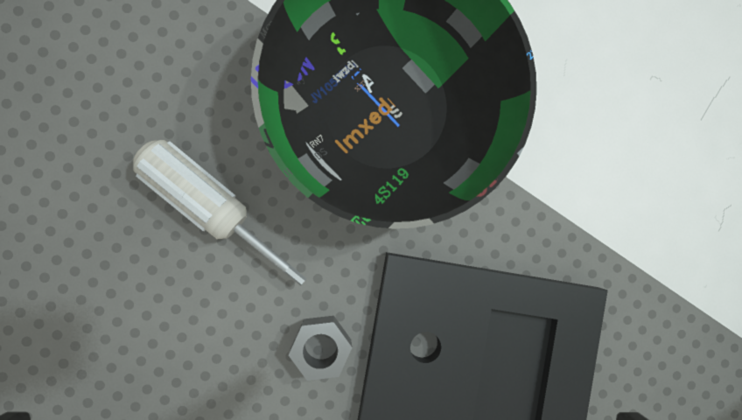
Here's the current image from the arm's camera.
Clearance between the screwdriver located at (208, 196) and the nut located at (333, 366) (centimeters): 2
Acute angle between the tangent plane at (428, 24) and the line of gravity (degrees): 46
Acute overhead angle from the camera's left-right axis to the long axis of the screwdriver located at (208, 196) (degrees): 40
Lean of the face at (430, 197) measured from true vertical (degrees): 34
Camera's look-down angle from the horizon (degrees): 85
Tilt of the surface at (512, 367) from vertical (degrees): 90
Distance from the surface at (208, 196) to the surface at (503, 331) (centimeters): 16
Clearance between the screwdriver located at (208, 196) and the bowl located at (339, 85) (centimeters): 3
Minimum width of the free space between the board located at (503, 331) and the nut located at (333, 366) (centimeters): 1
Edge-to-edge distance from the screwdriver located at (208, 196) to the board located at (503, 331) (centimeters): 4
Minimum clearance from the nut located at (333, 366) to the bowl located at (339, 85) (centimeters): 5
